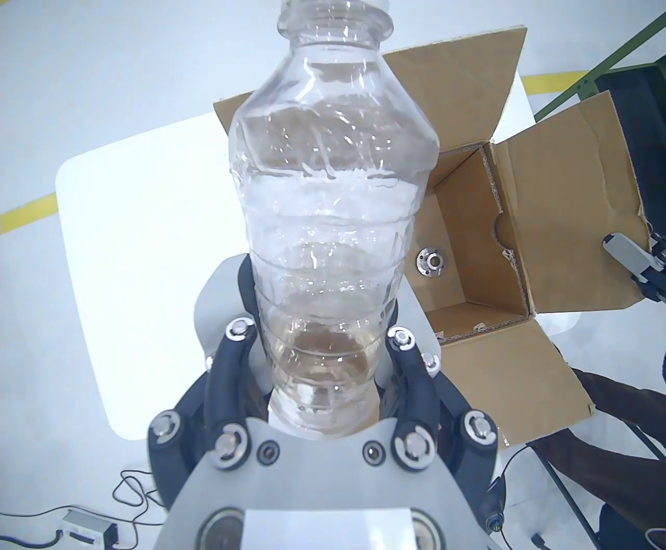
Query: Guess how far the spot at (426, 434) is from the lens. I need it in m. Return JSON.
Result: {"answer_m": 0.058}
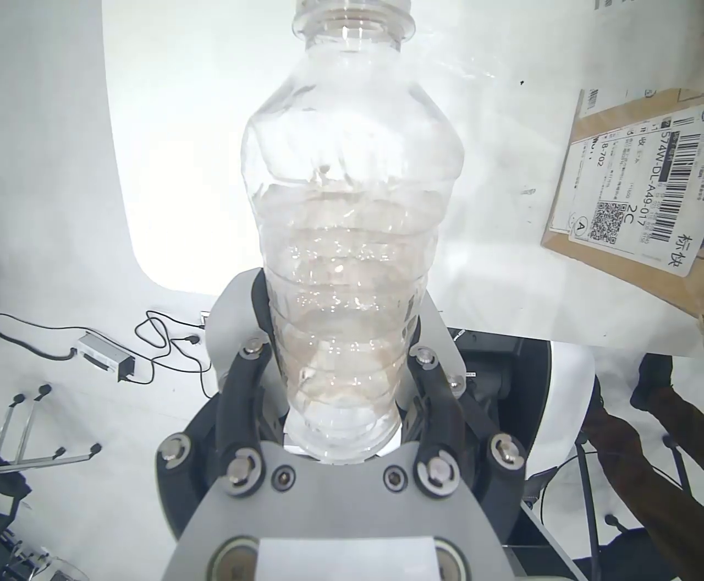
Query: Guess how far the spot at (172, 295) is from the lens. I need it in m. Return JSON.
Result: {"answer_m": 1.077}
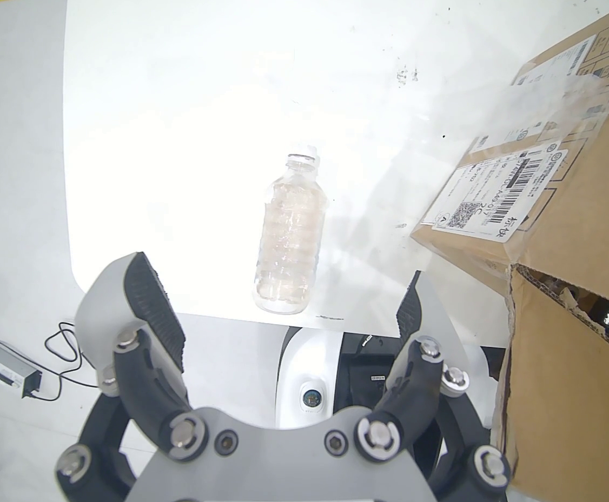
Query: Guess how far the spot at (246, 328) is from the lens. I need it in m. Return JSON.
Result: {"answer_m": 1.008}
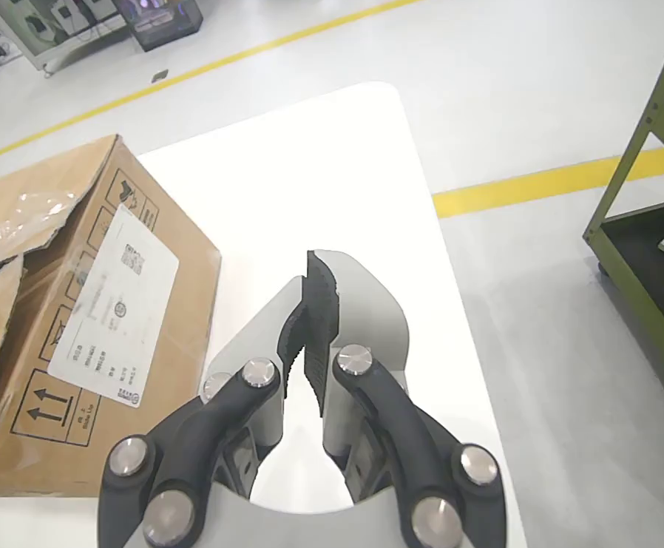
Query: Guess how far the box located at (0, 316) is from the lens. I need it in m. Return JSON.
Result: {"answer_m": 0.177}
